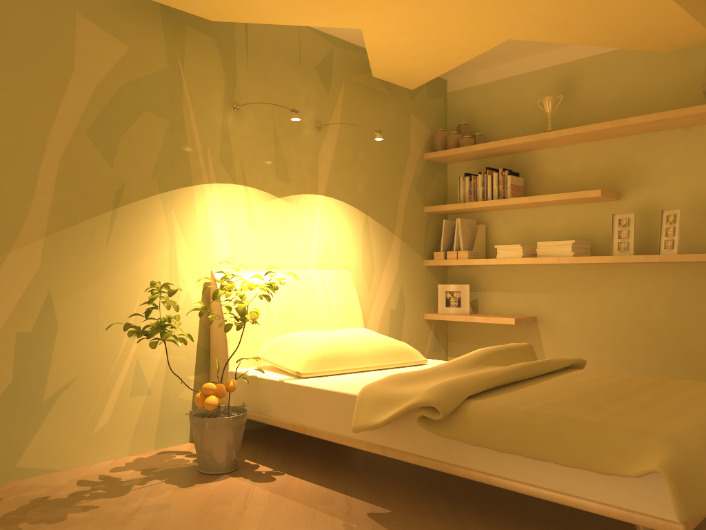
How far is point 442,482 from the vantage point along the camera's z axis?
2.54 meters

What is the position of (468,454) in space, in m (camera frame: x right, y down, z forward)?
(0.39, 0.64, 2.07)

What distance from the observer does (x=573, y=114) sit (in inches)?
161

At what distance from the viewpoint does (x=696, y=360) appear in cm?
356

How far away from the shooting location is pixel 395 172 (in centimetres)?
436

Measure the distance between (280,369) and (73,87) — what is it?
5.37ft

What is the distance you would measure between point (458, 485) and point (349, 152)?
7.50 ft

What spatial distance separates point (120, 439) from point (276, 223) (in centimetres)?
143

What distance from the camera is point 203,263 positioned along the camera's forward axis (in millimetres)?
3222

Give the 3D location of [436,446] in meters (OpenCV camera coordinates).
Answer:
(0.30, 0.64, 2.17)

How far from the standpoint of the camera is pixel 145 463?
9.21ft

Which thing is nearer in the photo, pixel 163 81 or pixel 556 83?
pixel 163 81

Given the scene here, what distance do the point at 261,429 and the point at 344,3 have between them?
2.27m

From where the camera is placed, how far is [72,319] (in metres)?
2.74

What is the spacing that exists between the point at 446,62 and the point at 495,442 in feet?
8.28

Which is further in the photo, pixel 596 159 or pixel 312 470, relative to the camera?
pixel 596 159

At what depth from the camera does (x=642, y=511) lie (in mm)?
1680

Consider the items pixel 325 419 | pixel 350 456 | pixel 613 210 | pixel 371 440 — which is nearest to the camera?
pixel 371 440

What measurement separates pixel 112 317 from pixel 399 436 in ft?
4.86

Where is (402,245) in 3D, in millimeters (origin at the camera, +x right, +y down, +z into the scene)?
(355, -141, 4401)

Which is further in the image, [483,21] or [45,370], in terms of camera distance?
[483,21]

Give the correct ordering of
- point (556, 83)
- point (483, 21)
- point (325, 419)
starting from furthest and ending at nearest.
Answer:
point (556, 83), point (483, 21), point (325, 419)

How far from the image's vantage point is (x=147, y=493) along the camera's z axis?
241 centimetres
